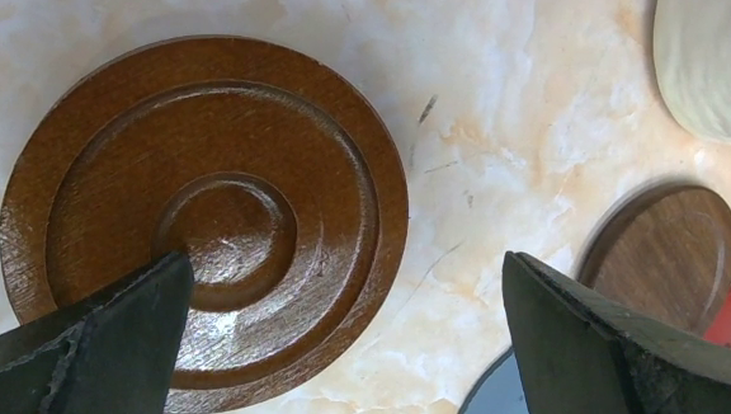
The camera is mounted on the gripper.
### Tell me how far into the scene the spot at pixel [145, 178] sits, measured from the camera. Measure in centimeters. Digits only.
13.7

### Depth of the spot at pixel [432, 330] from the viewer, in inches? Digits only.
8.0

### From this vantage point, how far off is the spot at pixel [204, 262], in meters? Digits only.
0.149

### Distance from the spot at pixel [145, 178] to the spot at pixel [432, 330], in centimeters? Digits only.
11.6

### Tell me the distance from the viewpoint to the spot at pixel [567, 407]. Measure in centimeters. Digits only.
10.8

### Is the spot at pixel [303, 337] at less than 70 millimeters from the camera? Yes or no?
no

